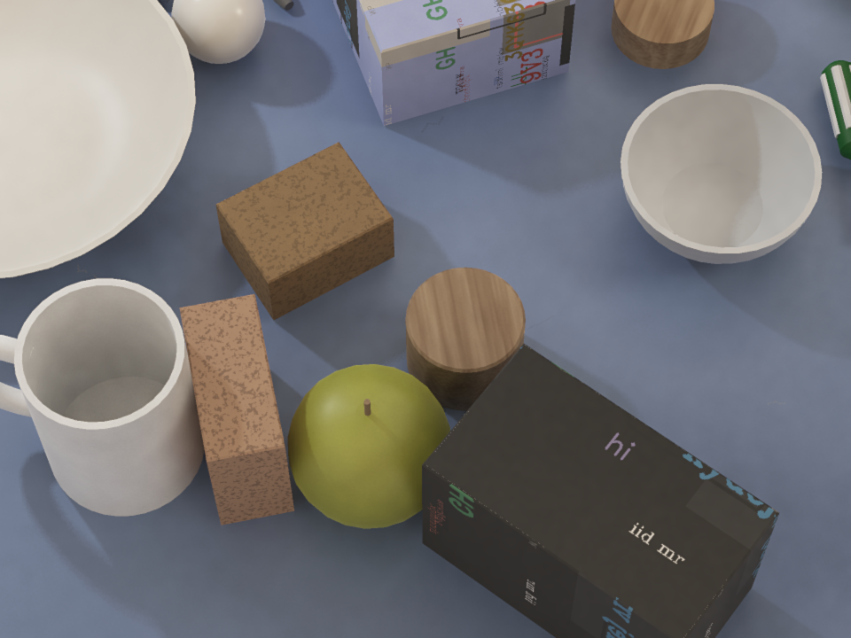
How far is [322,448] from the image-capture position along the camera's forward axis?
0.825 metres

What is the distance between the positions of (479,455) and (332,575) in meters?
0.100

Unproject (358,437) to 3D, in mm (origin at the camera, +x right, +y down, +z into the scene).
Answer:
(-26, 46, 822)

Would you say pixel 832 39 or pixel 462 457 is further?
pixel 832 39

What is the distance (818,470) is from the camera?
881mm

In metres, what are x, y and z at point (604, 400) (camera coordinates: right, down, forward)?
(0.069, 0.031, 0.808)

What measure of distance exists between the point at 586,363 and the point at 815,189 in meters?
0.123

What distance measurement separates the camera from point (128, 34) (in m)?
0.964

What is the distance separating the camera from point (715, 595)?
2.528ft

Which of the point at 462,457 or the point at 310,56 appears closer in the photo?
the point at 462,457

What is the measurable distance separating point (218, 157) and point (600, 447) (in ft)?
0.836

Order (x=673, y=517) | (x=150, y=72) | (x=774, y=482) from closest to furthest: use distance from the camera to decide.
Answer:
(x=673, y=517)
(x=774, y=482)
(x=150, y=72)

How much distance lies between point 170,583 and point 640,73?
0.323 m

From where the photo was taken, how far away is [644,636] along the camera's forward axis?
779 millimetres

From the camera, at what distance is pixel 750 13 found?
0.993 m

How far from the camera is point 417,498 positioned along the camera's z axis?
835mm

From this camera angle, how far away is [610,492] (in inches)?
31.10
